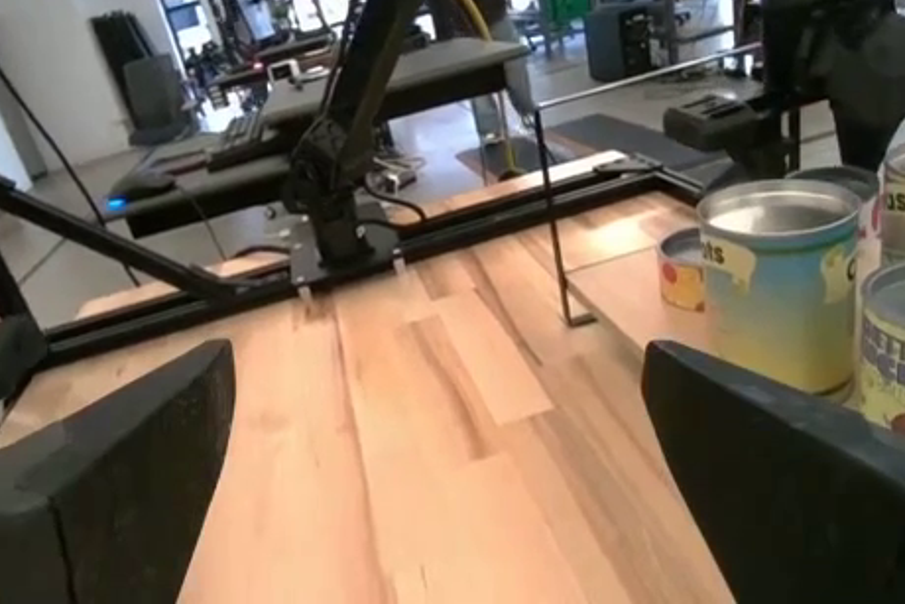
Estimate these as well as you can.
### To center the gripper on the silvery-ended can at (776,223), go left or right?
I'm going with right.

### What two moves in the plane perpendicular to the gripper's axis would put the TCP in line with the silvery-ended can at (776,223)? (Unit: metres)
Go 0.176 m right and 0.038 m down.

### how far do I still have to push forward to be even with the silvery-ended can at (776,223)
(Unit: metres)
About 0.196 m.

